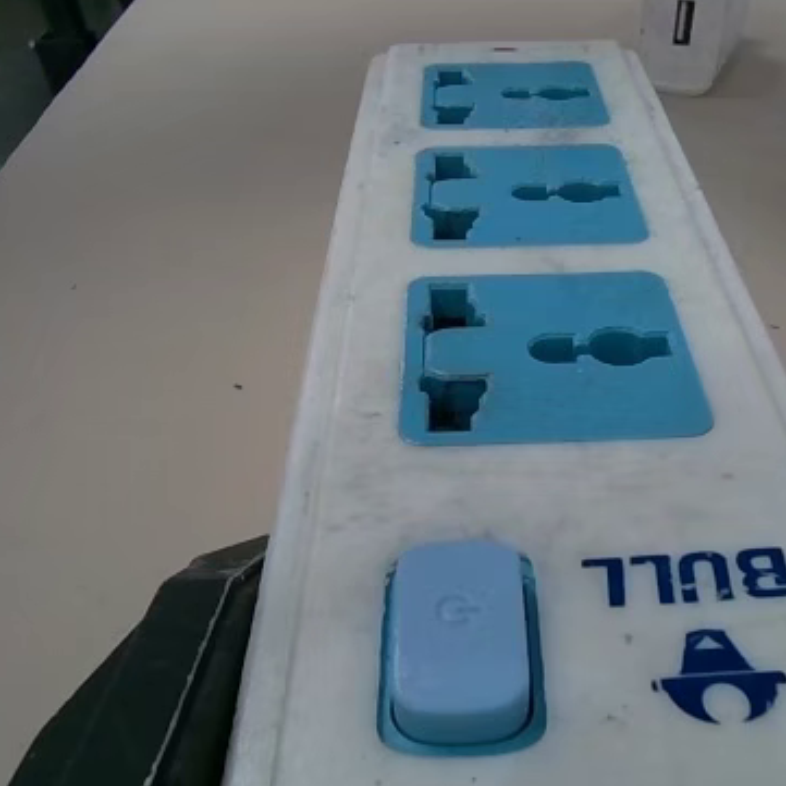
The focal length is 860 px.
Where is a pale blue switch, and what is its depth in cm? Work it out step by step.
Pixel: (458, 617)
Endpoints: (386, 646), (527, 640)
Apparent span = √((527 - 386)² + (646 - 640)²) = 141 px
True span ≈ 1.1 cm
Depth = focal length · true span / apparent span = 860 · 1.1 / 141 = 6.7 cm
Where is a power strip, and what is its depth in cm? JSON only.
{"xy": [565, 519], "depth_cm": 7.6}
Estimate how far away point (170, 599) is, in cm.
7.4
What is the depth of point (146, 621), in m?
0.071
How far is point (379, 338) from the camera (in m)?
0.099
